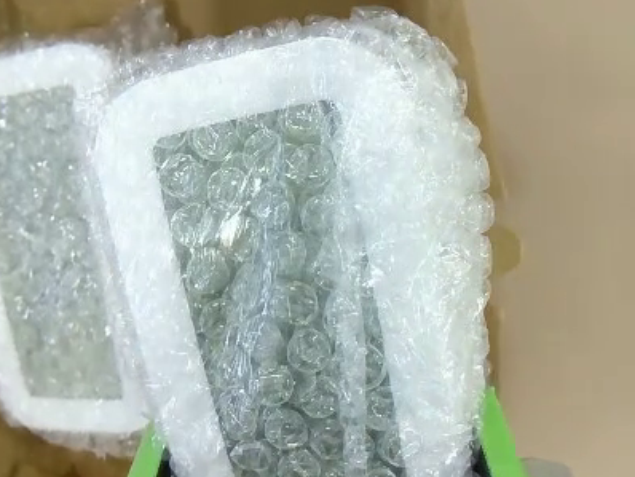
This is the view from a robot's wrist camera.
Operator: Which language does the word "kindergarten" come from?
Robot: The word "kindergarten" comes from German.
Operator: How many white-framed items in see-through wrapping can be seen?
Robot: There are two white-framed items in see-through wrapping.
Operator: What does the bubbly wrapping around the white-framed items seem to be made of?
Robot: It seems to be made of clear plastic.
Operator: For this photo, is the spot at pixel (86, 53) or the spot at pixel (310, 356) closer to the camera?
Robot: spot at pixel (310, 356)
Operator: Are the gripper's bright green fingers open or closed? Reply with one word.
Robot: Open
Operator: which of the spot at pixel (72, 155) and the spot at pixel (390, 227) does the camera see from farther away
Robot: spot at pixel (72, 155)
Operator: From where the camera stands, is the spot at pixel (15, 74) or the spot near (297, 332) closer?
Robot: spot near (297, 332)
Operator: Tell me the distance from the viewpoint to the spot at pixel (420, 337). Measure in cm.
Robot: 11.8
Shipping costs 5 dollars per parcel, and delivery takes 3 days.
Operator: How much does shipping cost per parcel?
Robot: Shipping costs 5 dollars per parcel.
